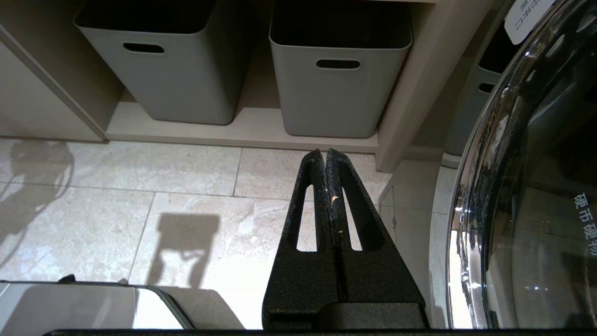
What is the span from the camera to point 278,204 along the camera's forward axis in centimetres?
72.5

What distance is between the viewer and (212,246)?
67.9 cm

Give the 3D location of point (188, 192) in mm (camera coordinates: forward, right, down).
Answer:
(741, -273, 58)

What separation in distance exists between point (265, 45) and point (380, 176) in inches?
20.36

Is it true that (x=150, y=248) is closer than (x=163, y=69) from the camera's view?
No

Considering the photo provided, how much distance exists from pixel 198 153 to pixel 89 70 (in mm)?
314

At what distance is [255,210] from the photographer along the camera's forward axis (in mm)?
719

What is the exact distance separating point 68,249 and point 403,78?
2.639 ft

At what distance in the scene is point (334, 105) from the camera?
0.65 metres

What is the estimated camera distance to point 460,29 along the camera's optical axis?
40.0cm

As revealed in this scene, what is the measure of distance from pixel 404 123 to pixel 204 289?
533mm

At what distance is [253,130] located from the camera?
30.67 inches

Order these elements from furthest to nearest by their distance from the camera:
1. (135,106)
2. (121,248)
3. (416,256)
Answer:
(135,106) → (121,248) → (416,256)

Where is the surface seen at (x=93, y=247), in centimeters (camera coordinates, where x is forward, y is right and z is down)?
(67.8, -46.8, 17.8)

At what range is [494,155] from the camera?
10.80 inches

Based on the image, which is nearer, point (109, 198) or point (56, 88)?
point (56, 88)

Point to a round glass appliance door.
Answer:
(527, 186)

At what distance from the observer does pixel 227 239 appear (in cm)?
68.7
